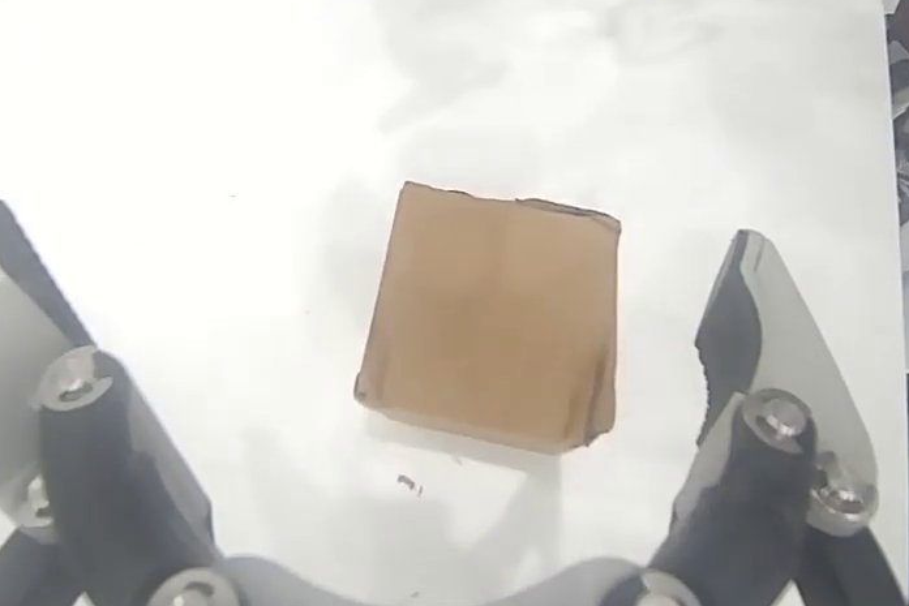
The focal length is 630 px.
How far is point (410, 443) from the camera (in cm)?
27.5
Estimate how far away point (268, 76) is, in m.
0.358
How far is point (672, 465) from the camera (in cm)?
26.5
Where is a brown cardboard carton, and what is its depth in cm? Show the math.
Pixel: (492, 318)
Edges: (476, 438), (528, 199)
Size in pixels = sqrt((528 - 476)^2 + (438 - 199)^2) = 245 px
Actual size ≈ 8.3 cm
Depth = focal length * actual size / size in pixels = 630 * 8.3 / 245 = 21.3 cm
